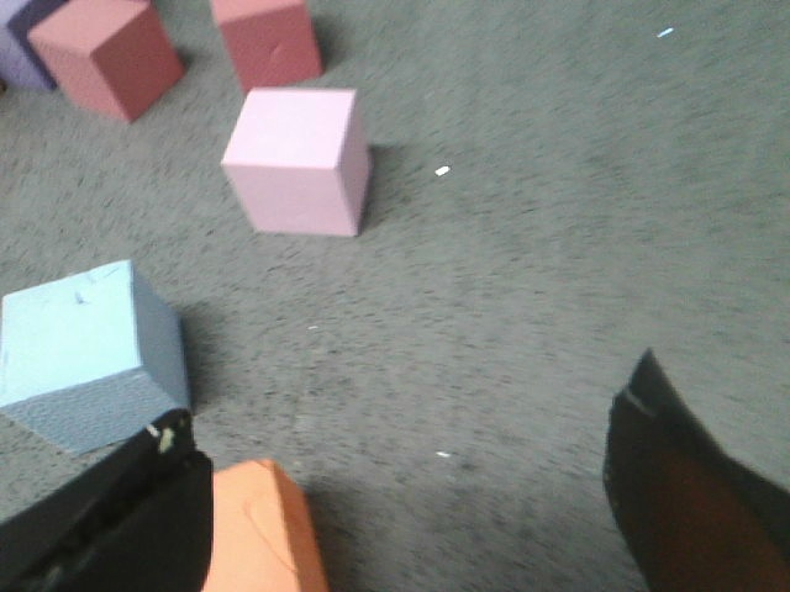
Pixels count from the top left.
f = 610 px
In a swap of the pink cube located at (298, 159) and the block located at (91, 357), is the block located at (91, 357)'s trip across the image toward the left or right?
right
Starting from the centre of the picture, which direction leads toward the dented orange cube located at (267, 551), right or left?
left
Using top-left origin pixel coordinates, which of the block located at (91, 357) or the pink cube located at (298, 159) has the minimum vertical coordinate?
the pink cube
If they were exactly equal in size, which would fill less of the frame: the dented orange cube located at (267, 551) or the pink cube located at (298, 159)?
the pink cube
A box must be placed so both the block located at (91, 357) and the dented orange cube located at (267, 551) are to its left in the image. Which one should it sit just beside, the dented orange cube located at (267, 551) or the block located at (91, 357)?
the dented orange cube
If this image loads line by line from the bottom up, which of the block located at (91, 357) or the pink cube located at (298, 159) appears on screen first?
the block
